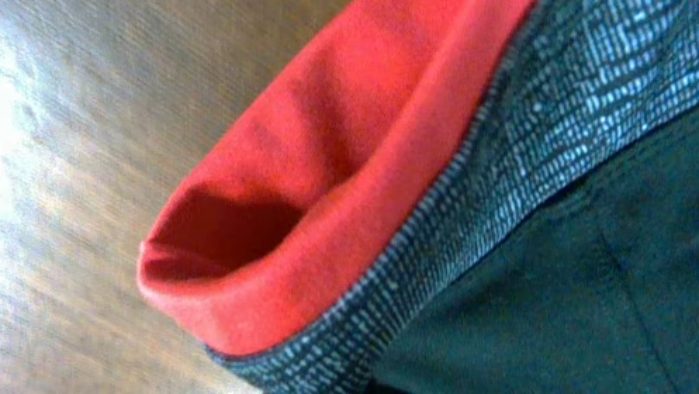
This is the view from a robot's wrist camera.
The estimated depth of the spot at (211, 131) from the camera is 0.089 m.
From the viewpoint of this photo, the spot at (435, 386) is 0.110 m away.
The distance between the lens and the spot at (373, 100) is 0.083 m.
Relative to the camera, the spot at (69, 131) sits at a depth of 0.089 m.
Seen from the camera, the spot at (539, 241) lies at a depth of 0.097 m.
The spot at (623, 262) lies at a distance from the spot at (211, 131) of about 0.090 m.
